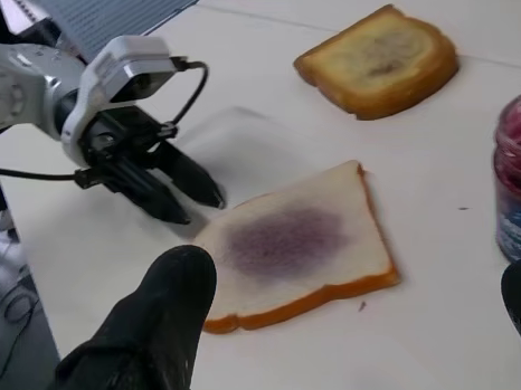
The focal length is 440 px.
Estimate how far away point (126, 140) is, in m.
0.31
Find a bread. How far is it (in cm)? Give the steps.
Location: (391, 60)
Edges: (327, 98), (440, 31)
Size in pixels = sqrt((440 - 327)^2 + (98 - 31)^2) = 131 px
Real size ≈ 10.7 cm
Depth = focal length * real size / size in pixels = 440 * 10.7 / 131 = 35.9 cm
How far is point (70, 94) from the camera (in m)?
0.32
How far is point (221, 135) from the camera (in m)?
0.41
